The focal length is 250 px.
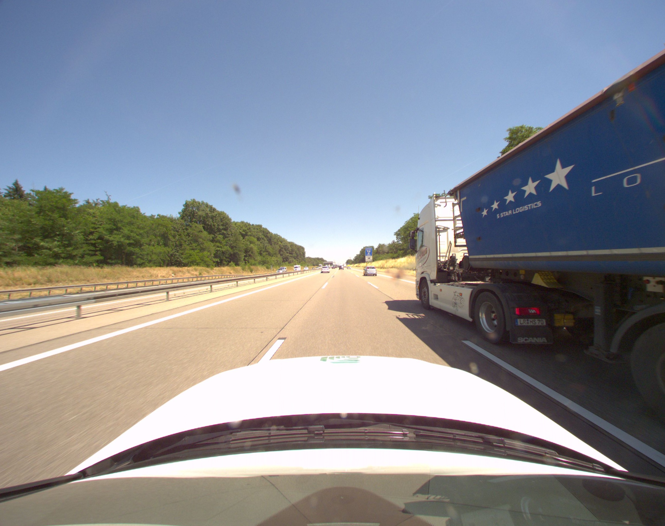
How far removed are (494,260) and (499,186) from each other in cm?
133

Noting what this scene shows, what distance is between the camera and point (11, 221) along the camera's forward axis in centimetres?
3333

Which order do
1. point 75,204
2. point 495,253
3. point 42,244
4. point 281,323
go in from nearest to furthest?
point 495,253
point 281,323
point 42,244
point 75,204

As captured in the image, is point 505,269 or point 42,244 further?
point 42,244

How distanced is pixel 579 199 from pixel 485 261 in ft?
7.70

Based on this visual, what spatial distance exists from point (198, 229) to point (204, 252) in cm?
609

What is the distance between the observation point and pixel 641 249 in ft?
7.79

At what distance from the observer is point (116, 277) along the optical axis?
32150mm

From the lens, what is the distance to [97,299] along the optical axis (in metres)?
8.09

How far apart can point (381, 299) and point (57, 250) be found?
47.0 meters

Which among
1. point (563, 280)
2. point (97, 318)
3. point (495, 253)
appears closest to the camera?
point (563, 280)

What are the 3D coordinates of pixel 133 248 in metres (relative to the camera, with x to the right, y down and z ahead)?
(-36.03, -2.25, 43.90)

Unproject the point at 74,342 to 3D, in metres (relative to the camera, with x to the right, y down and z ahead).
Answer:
(-5.50, 1.67, 5.21)

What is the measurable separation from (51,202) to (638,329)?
184 ft

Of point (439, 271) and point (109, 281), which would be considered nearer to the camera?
point (439, 271)

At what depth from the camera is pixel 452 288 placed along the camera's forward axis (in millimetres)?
6418

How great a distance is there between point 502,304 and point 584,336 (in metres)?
1.27

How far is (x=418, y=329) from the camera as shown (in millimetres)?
5949

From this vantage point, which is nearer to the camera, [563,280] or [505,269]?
[563,280]

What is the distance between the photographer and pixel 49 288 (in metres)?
22.2

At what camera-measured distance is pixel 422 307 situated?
8.81 m

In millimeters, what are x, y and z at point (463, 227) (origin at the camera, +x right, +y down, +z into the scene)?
(3496, -914, 6886)

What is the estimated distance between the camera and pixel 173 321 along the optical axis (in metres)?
7.15
